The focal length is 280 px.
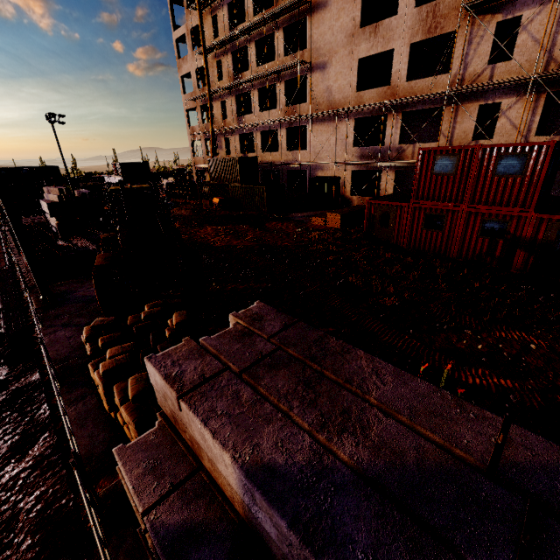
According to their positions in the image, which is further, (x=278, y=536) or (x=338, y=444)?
(x=338, y=444)

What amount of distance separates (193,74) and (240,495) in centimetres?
4584

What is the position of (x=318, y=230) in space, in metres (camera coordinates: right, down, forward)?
(2.79, -3.62, 20.50)

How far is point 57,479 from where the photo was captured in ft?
36.1

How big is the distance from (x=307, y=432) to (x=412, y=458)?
31.1 inches

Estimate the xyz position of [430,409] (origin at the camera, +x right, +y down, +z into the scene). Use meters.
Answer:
(1.32, 1.13, 2.46)

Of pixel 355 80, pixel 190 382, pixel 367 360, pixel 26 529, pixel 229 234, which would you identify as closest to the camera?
pixel 190 382

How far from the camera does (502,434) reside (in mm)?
2111

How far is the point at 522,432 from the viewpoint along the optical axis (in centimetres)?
222

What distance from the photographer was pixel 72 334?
917cm

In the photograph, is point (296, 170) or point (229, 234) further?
point (296, 170)

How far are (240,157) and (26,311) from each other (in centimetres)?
2200

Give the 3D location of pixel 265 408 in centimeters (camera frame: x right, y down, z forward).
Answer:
(-13, 116, 254)

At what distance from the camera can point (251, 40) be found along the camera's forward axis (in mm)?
28266

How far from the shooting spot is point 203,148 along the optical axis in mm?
40031

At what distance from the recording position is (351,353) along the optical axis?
3.19 metres

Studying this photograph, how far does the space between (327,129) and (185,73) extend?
2545 centimetres

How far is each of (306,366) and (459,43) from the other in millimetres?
23563

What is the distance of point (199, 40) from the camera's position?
128 ft

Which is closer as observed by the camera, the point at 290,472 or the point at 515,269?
the point at 290,472

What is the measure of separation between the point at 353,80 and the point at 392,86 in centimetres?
341

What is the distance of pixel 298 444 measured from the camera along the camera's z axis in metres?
2.21

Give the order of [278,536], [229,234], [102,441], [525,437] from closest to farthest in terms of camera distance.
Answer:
[278,536] < [525,437] < [102,441] < [229,234]
